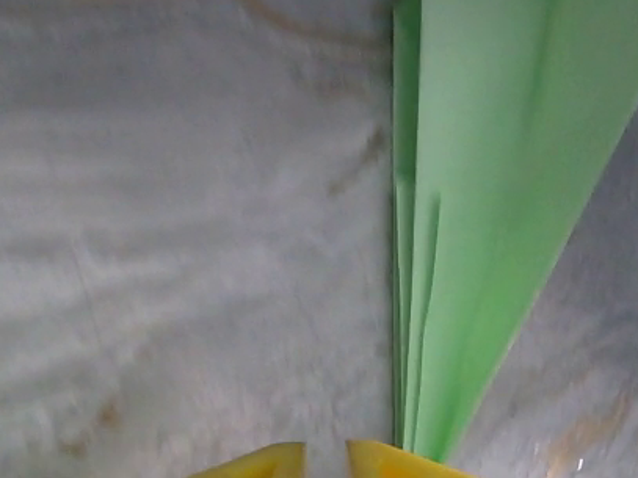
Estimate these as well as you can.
Operator: depth from camera for pixel (607,251)
Use inches. Answer in a sentence.
Robot: Judging by eye, pixel (607,251) is 8.3 inches from the camera.
Operator: How far into the scene is pixel (347,77), counting from the camera, in inches? Answer in a sentence.
Robot: The camera is separated from pixel (347,77) by 5.6 inches.
Operator: Give the pixel coordinates of the paper plane. Don't guess: give 'null' if it isn't shown.
Robot: (511,102)
